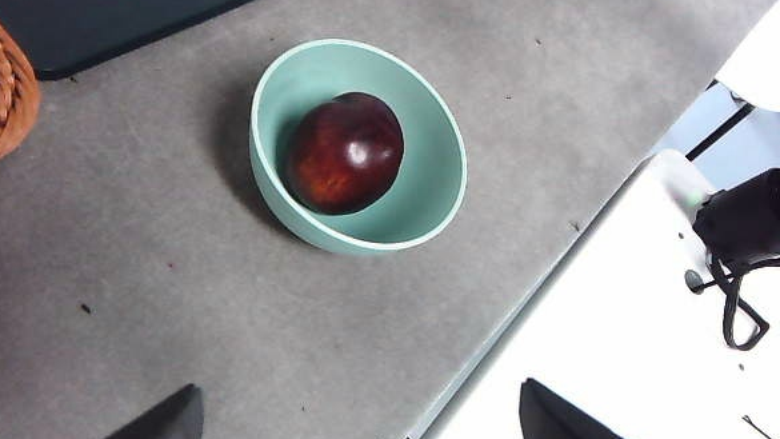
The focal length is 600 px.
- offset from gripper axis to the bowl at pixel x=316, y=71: 0.027 m to the left; 0.048 m up
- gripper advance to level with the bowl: 0.244 m
